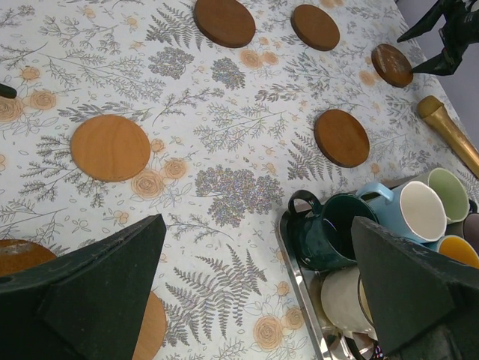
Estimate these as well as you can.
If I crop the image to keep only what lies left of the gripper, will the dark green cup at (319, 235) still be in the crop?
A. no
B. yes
A
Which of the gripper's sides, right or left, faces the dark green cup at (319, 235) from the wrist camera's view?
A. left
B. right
B
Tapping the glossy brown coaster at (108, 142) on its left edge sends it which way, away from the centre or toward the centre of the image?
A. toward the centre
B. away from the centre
A
